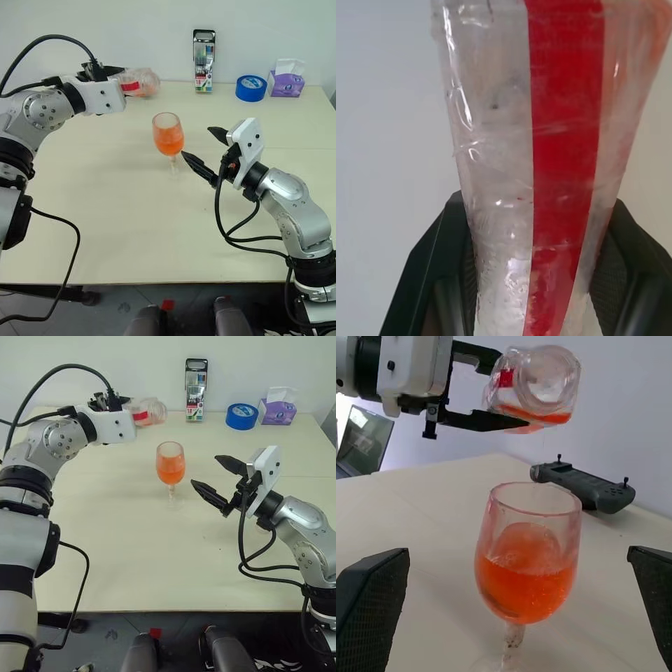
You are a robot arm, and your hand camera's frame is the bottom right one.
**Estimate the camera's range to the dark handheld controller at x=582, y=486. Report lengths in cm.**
61.3 cm.

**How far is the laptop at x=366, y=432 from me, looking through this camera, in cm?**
106.2 cm.

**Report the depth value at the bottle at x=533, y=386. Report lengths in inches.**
9.3 in.

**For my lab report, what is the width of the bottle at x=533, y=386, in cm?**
6.6 cm.

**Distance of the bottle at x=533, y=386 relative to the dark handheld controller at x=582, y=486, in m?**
0.405 m.

